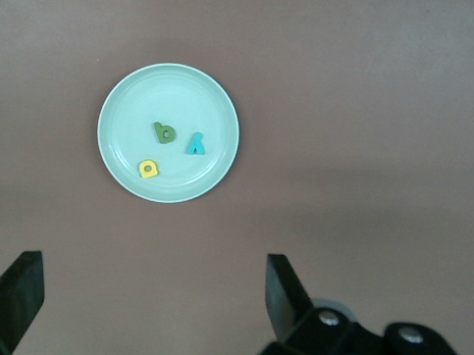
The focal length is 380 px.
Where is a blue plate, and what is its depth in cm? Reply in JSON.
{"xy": [175, 95], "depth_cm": 54.7}
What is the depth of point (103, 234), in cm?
58.3
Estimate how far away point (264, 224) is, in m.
0.575
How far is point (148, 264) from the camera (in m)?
0.588
